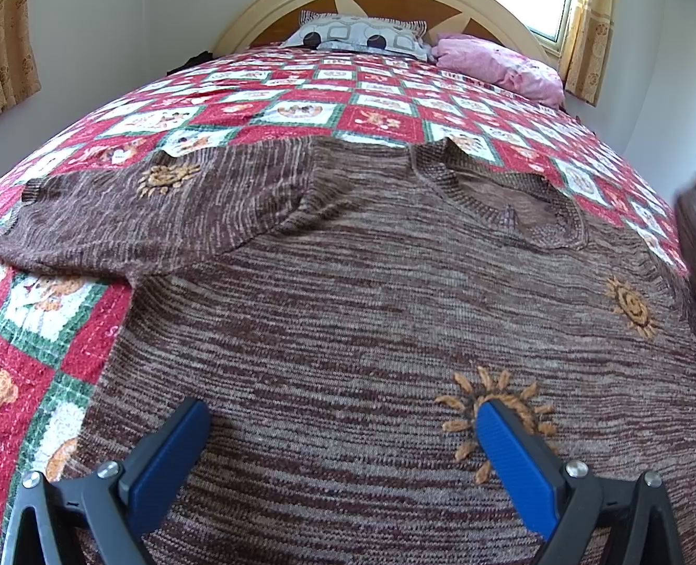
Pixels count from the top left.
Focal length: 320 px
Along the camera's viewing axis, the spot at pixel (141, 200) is 19.3 centimeters out.
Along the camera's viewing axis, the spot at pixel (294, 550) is 7.0 centimeters out.
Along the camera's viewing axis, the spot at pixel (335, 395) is 11.1 centimeters out.
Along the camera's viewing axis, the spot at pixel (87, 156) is 26.6 centimeters out.
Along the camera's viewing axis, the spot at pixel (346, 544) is 7.3 centimeters out.
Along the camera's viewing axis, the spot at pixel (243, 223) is 17.2 centimeters out.
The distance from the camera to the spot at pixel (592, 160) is 49.6 centimeters.
